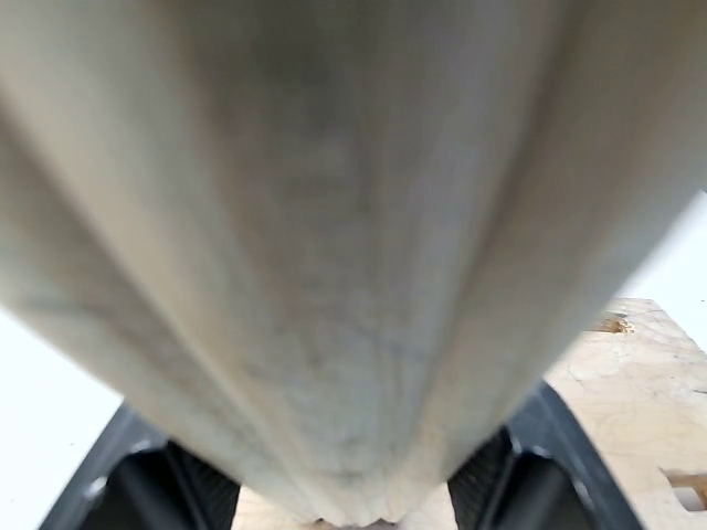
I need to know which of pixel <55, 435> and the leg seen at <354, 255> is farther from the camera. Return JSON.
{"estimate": "pixel <55, 435>"}
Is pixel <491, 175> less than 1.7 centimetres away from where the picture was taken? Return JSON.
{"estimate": false}
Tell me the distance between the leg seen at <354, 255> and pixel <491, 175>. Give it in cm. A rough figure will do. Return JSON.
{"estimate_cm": 2}
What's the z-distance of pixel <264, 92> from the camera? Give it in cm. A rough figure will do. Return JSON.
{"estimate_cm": 3}
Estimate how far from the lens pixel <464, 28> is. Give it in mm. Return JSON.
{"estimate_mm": 31}
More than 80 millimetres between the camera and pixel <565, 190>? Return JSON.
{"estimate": false}
